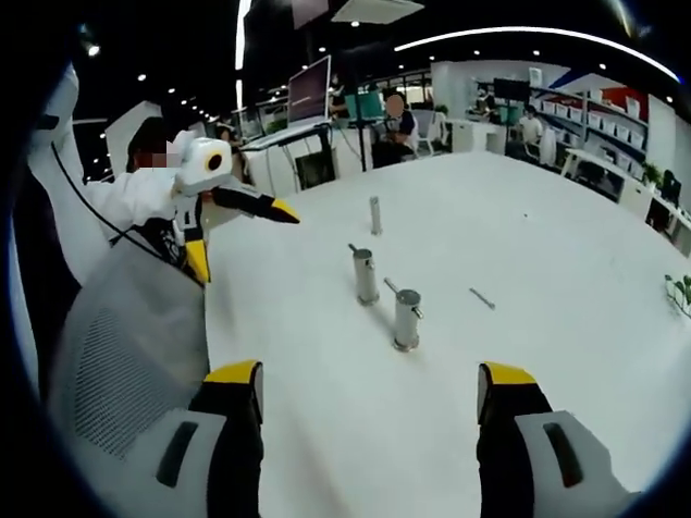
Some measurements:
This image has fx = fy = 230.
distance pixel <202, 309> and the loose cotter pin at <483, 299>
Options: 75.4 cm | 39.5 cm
39.5 cm
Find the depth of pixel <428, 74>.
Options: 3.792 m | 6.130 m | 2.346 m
3.792 m
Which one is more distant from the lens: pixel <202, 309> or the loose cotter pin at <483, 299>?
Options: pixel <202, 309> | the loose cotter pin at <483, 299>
pixel <202, 309>
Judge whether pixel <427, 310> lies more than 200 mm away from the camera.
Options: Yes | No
Yes
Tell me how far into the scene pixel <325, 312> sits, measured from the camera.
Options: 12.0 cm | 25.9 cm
25.9 cm
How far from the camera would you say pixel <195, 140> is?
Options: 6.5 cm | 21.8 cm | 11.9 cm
21.8 cm
